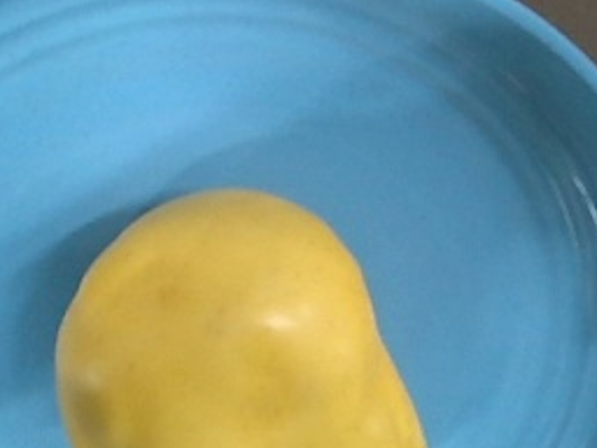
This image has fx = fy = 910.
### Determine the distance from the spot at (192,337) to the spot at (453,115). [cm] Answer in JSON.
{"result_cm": 7.1}

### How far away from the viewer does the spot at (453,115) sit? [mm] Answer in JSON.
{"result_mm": 177}

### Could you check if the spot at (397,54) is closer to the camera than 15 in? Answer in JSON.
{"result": true}

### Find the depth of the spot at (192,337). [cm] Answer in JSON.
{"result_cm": 14.1}

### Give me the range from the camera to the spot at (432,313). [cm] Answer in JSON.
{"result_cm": 19.9}

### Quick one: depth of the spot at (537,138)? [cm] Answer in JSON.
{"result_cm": 17.9}

